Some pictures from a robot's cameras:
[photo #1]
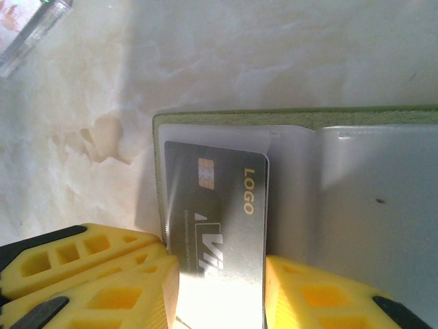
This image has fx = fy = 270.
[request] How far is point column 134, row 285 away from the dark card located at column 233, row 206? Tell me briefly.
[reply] My estimate is 0.041m.
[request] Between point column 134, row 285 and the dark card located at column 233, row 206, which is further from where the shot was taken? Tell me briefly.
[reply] The dark card located at column 233, row 206.
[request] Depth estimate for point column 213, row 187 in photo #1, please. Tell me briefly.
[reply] Somewhere near 0.100m.
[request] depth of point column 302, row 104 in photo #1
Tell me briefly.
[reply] Roughly 0.090m from the viewpoint.
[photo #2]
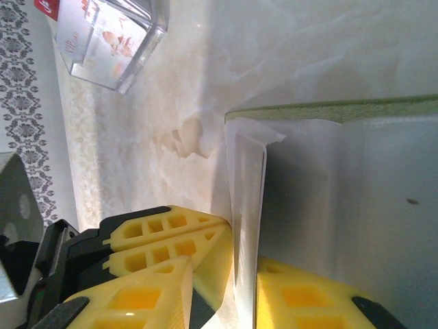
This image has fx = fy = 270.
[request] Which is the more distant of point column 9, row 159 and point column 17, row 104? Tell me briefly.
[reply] That would be point column 17, row 104.
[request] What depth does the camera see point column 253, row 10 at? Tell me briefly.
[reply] Roughly 0.121m.
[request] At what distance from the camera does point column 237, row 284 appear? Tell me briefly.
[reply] Roughly 0.141m from the viewpoint.
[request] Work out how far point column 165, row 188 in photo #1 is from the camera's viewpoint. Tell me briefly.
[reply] About 0.120m from the camera.
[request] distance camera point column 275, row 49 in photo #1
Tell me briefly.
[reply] I'd estimate 0.091m.
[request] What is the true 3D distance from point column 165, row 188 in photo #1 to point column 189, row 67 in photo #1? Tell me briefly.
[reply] Around 0.053m.
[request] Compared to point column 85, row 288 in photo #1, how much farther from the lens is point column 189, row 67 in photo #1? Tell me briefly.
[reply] It's 0.044m deeper.
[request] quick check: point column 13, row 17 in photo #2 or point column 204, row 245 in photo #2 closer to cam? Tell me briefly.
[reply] Should be point column 204, row 245 in photo #2.
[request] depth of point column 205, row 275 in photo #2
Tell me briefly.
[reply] 0.119m or so.
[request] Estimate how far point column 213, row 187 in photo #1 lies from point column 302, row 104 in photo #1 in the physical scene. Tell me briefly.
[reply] Close to 0.042m.
